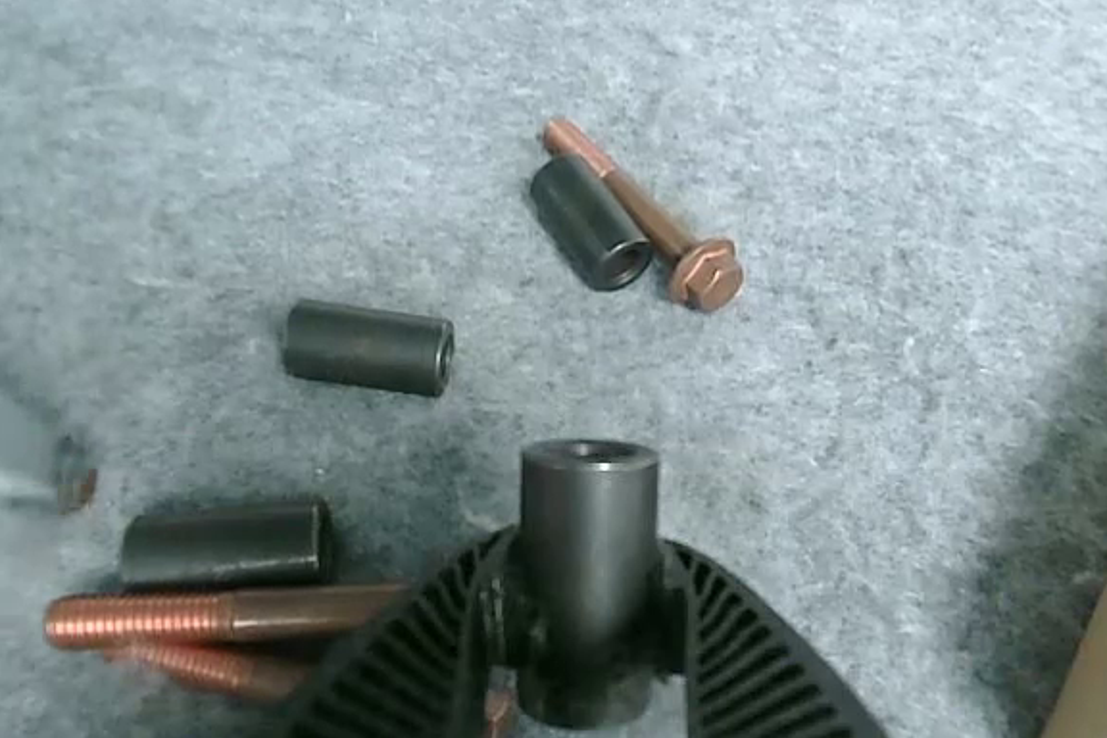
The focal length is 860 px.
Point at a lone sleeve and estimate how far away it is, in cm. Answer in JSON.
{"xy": [371, 346], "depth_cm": 18.3}
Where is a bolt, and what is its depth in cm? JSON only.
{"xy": [640, 218], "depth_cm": 21.9}
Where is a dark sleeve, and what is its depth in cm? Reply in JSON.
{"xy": [589, 567], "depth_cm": 11.3}
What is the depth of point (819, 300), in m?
0.224
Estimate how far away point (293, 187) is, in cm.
22.1
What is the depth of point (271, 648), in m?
0.156
